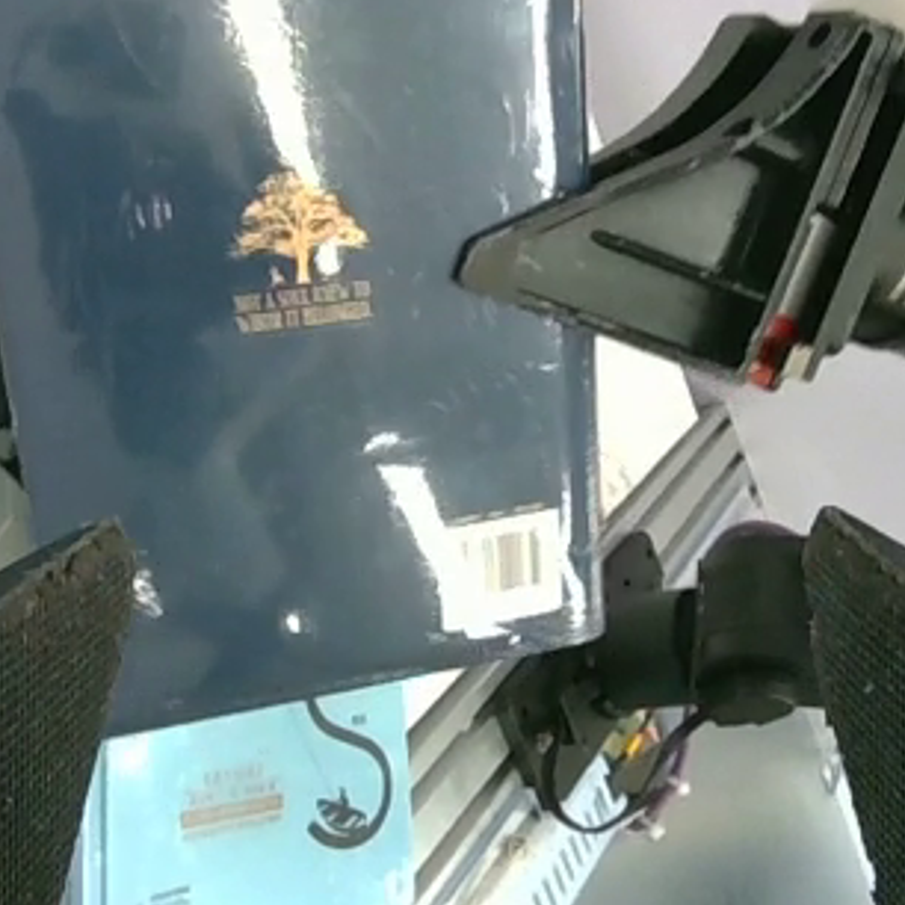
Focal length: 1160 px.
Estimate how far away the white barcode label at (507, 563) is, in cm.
32.8
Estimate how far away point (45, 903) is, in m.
0.116
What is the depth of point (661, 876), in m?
0.665
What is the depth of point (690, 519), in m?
0.810
